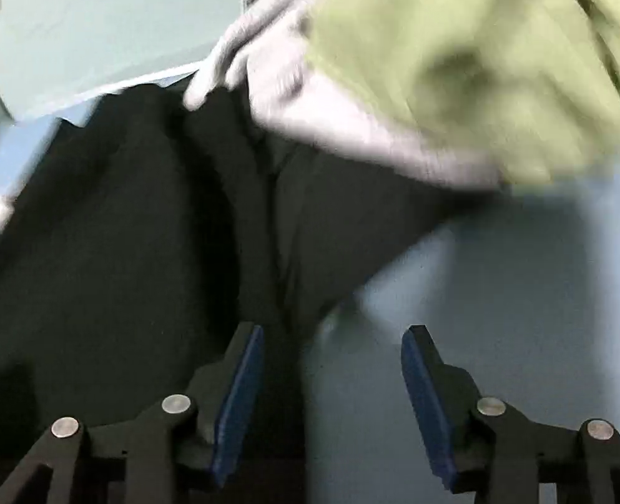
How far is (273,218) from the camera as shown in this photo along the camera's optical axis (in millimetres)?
229

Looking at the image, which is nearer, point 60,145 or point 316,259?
point 316,259

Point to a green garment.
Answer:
(499, 33)

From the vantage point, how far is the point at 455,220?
8.40 inches

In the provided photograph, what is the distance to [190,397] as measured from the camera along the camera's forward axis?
82 mm

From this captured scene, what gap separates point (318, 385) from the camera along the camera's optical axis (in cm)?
18.8

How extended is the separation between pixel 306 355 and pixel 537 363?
0.120 meters

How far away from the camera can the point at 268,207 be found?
23.1cm

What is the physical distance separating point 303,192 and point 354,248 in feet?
0.162

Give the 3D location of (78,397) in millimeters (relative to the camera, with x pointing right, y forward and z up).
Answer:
(-127, 173, -82)

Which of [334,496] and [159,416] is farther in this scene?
[334,496]

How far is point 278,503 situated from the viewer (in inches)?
5.87

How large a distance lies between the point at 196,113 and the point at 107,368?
194 mm

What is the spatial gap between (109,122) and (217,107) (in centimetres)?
10.8

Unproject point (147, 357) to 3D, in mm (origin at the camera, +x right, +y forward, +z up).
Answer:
(-82, 176, -54)

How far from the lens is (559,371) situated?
0.155 meters

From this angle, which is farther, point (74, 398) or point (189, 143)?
point (189, 143)

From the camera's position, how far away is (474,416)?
7.3 centimetres
